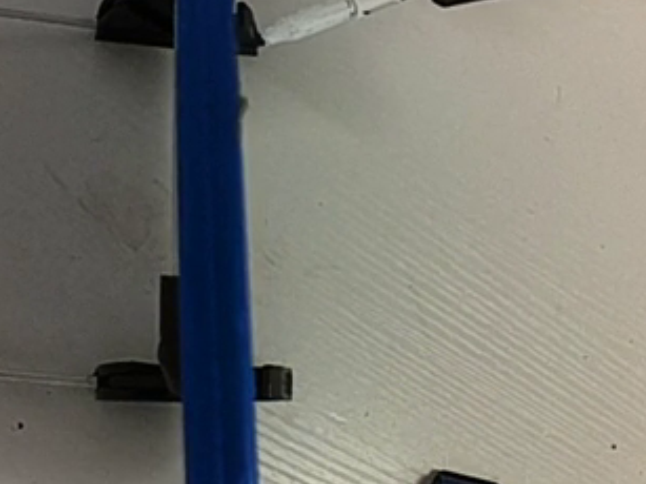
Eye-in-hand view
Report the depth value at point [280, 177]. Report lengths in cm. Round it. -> 31 cm
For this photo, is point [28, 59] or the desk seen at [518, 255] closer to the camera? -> Point [28, 59]
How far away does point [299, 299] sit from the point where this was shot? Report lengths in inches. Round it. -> 12 in
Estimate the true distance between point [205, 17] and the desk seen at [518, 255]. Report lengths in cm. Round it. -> 31 cm
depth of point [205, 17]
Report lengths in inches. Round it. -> 2 in
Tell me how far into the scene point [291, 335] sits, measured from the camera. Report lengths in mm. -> 291 mm
